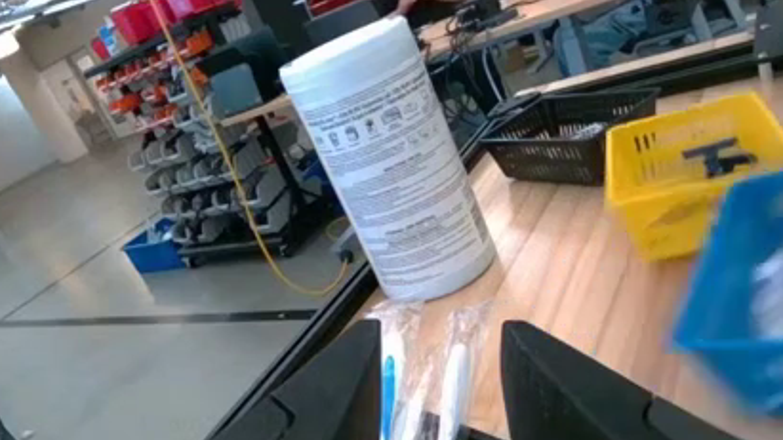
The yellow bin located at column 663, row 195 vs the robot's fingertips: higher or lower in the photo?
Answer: higher
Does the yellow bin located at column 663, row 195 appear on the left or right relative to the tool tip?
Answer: right
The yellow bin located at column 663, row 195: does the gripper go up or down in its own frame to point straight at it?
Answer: down
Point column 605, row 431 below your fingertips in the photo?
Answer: yes
